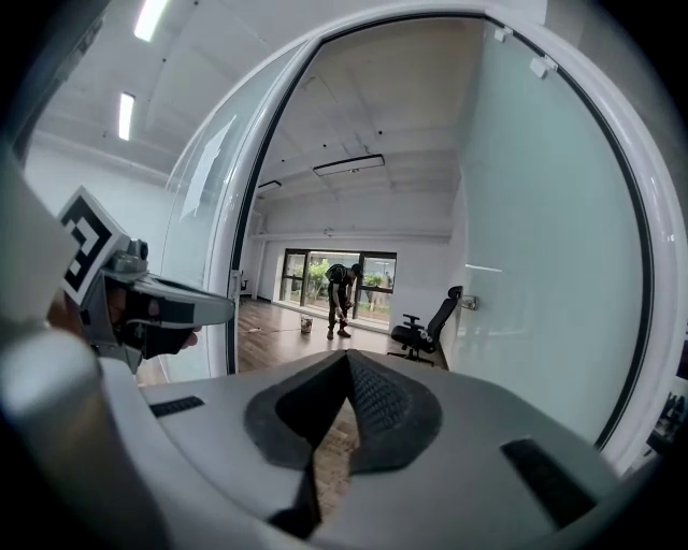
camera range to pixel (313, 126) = 218 cm
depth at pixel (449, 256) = 276 cm
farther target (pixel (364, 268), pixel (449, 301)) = Pixel (364, 268)
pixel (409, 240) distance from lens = 332 cm
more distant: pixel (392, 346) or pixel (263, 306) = Pixel (263, 306)
